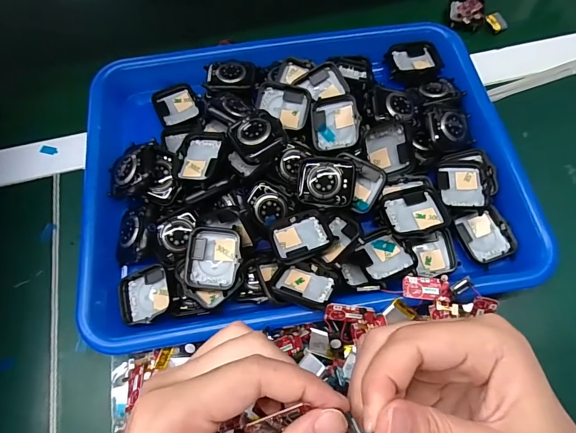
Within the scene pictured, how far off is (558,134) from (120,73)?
0.388m

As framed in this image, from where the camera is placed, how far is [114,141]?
307 mm

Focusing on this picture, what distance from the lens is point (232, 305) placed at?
10.32 inches

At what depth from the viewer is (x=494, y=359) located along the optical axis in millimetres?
153

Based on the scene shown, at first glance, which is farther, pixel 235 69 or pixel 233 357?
pixel 235 69

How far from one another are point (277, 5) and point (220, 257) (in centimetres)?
106.8

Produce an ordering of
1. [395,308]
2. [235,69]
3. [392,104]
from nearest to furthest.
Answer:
[395,308] → [392,104] → [235,69]

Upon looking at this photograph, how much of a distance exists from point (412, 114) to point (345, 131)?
54mm

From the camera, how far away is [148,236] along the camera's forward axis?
26.3cm

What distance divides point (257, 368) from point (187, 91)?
0.270 metres

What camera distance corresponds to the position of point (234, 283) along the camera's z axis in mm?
251

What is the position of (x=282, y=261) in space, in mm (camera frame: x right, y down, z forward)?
(-4, 30, 253)

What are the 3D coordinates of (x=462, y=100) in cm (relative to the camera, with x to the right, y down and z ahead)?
(14.8, -9.8, 31.7)

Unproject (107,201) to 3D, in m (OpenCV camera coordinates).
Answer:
(-0.136, -0.011, 0.281)

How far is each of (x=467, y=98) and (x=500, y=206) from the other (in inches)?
3.87

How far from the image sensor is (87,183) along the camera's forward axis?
0.912ft

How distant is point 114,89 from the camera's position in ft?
1.048

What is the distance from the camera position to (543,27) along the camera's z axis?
837mm

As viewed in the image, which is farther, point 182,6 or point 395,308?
point 182,6

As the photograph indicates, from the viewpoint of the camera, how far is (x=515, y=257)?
0.881ft

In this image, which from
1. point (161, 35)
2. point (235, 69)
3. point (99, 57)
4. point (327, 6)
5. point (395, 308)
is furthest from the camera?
point (327, 6)

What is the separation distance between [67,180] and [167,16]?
2.540ft

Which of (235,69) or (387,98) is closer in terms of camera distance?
(387,98)
